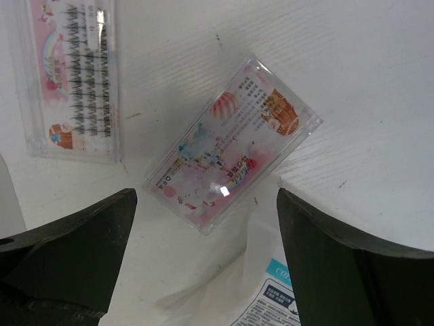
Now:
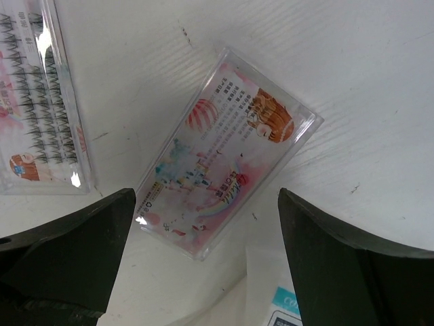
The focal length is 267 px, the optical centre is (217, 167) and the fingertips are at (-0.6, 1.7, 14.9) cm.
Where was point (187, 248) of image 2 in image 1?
[195, 221]
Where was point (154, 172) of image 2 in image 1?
[178, 150]
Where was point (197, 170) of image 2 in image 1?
[214, 152]
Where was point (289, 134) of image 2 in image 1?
[293, 129]
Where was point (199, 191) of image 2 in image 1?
[213, 170]
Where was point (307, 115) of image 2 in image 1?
[310, 115]
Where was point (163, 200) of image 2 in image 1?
[181, 175]
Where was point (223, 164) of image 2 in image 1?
[237, 148]
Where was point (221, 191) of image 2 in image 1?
[232, 173]
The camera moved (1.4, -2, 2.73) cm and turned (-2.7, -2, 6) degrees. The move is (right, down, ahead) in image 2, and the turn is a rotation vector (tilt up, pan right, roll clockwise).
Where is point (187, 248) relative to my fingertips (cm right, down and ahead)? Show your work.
Match in image 1: (195, 221)
Lens distortion: small
Corrected for the turn = (195, 221) rotated by (2.7, 2, -6) degrees = (210, 209)
Parallax in y = 209 − 248 = -39 px
Pixels from centre = 209 − 167 = 42 px
Depth = (focal length × move down − pixels from centre × move ahead) ÷ parallax = (267 × (-2) − 42 × 2.73) ÷ (-39) = (-534 − 114.66) ÷ (-39) = -648.66 ÷ (-39) = 16.6 cm
Right of the camera = (x − centre x) × depth ÷ focal length = (187 − 217) × 16.6 ÷ 267 = -1.9 cm
Down from the camera = (y − centre y) × depth ÷ focal length = (248 − 167) × 16.6 ÷ 267 = 5.0 cm
From the fingertips = (right, down, depth) − fingertips = (-1.9, 5.0, 16.6) − (-0.6, 1.7, 14.9) = (-1.3, 3.3, 1.7) cm
Is that point where the fingertips would close? no
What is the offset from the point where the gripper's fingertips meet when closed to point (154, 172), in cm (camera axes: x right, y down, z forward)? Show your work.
Match in image 1: (178, 150)
Lens distortion: small
Corrected for the turn = (178, 150) rotated by (2.7, 2, -6) degrees = (185, 141)
Parallax in x = 185 − 154 = 31 px
Pixels from centre = 185 − 217 = -32 px
Depth = (focal length × move right − pixels from centre × move ahead) ÷ parallax = (267 × 1.4 − (-32) × 2.73) ÷ 31 = (373.8 − (-87.36)) ÷ 31 = 461.16 ÷ 31 = 14.9 cm
Right of the camera = (x − centre x) × depth ÷ focal length = (154 − 217) × 14.9 ÷ 267 = -3.5 cm
Down from the camera = (y − centre y) × depth ÷ focal length = (172 − 167) × 14.9 ÷ 267 = 0.3 cm
From the fingertips = (right, down, depth) − fingertips = (-3.5, 0.3, 14.9) − (-0.6, 1.7, 14.9) = (-2.9, -1.4, 0.0) cm
Is that point where the fingertips would close? maybe
